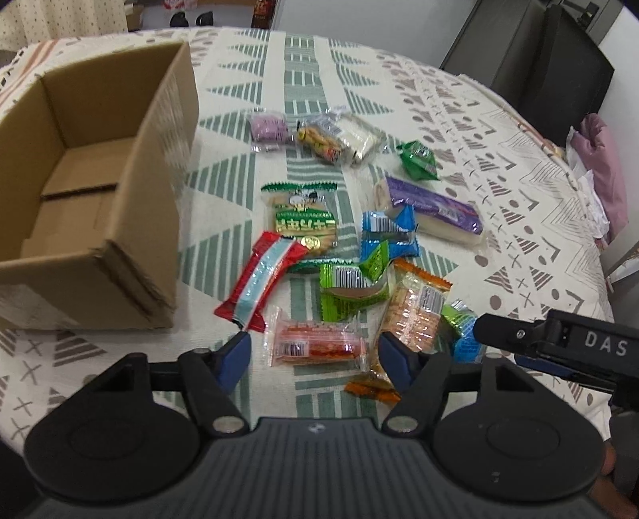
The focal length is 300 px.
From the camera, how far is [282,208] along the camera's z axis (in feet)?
0.689

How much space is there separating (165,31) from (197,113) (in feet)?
1.335

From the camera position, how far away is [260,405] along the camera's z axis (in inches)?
6.17

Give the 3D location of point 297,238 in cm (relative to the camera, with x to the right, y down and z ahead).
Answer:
(-1.2, -1.8, 20.0)

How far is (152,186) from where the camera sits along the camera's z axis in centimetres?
11.8

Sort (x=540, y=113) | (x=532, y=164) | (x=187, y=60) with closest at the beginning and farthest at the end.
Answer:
(x=187, y=60) < (x=532, y=164) < (x=540, y=113)

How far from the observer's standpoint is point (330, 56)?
0.413 m

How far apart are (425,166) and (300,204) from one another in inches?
5.86

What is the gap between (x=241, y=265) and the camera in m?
0.196

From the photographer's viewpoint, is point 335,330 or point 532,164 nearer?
point 335,330

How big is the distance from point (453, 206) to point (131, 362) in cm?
26.3

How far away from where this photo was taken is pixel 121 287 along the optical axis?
96 millimetres

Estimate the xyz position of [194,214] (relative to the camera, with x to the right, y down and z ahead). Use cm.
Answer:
(-9.1, -3.9, 20.9)

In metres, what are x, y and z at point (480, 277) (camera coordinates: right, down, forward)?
(0.152, 0.011, 0.245)

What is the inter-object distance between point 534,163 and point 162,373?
551 mm

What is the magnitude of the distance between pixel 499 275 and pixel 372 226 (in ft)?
0.495

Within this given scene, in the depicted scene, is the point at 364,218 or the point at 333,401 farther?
the point at 364,218

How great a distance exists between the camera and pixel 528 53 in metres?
0.427

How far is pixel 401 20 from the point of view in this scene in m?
1.042

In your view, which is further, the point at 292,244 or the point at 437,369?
the point at 292,244

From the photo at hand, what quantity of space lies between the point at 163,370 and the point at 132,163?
78 millimetres

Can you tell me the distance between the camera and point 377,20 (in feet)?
3.453

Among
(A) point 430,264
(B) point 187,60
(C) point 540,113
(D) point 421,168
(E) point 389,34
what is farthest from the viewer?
(E) point 389,34
